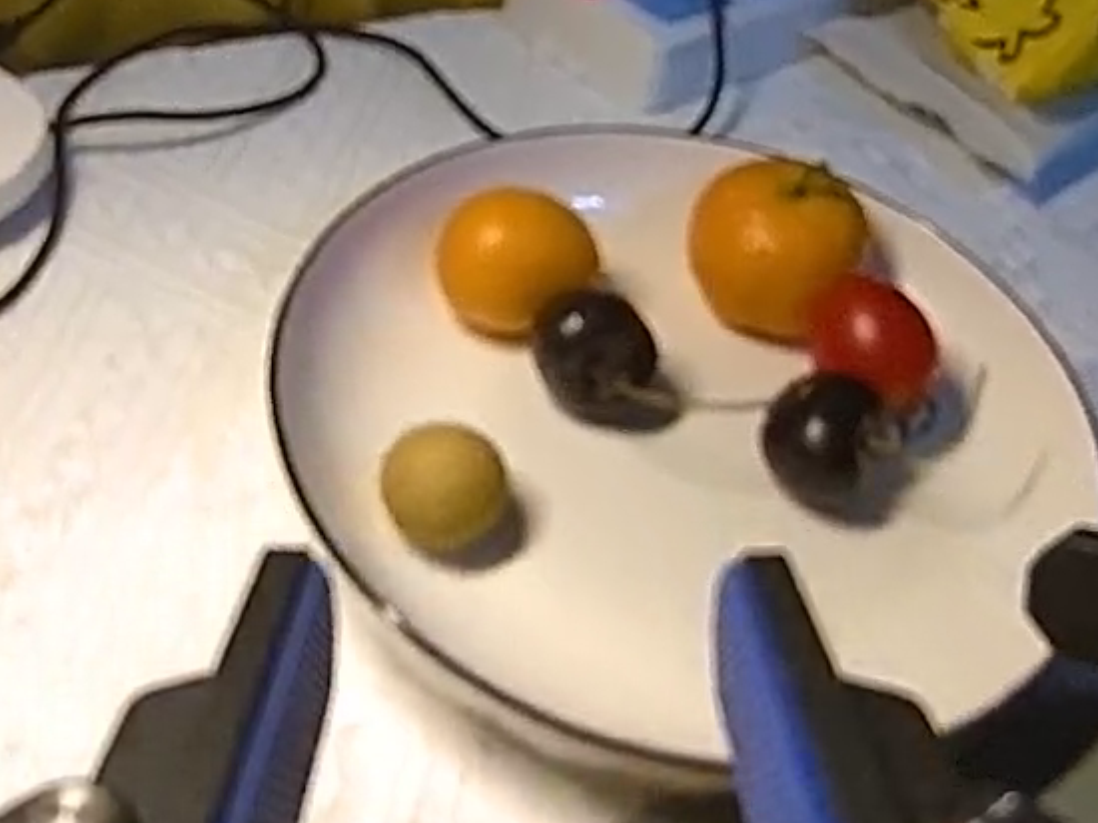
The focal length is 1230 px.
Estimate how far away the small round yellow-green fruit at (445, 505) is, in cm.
23.3
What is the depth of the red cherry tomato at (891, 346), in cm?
27.1
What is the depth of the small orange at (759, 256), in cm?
28.7
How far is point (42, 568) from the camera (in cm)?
22.0
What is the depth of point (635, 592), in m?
0.231
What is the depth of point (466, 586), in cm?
22.6
